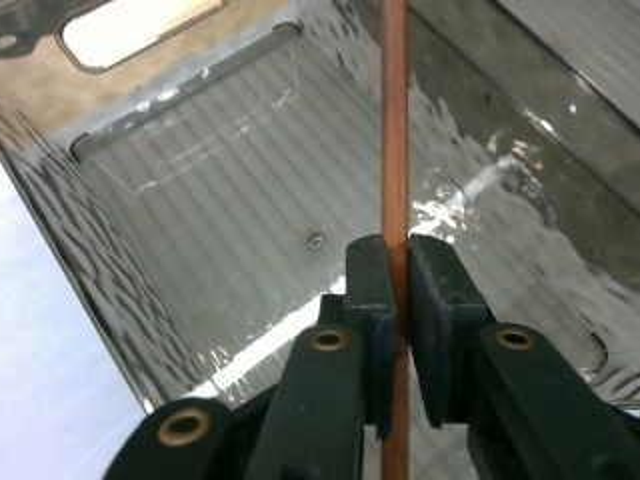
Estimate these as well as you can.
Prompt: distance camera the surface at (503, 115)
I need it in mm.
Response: 157 mm from the camera.

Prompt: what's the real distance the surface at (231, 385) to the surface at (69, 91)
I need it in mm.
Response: It comes to 168 mm.

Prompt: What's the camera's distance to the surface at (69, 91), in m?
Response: Estimated at 0.229 m.

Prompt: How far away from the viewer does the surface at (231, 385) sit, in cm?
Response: About 19.3 cm.

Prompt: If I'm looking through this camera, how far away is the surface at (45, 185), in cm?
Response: It's roughly 17.7 cm from the lens.

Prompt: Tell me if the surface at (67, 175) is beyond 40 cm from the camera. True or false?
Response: false

